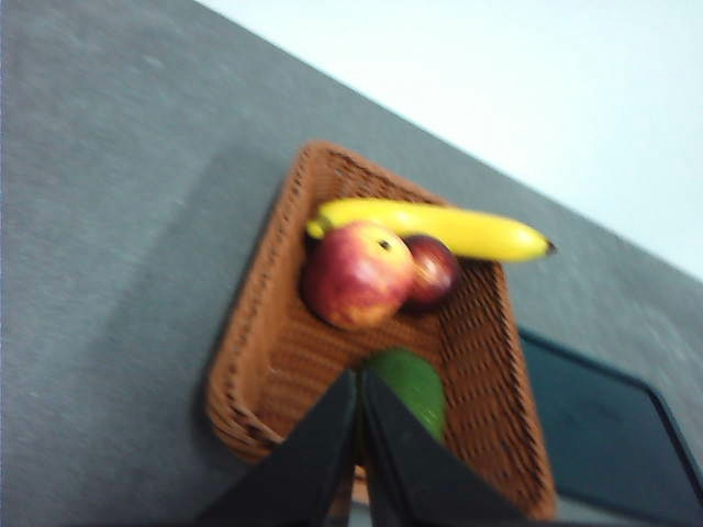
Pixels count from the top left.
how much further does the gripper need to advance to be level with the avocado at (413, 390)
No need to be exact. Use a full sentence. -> Measured along the approach axis, the fingertips are short of the avocado at (413, 390) by 13 cm.
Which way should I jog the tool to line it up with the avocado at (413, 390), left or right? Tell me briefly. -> The avocado at (413, 390) lies to the gripper's right.
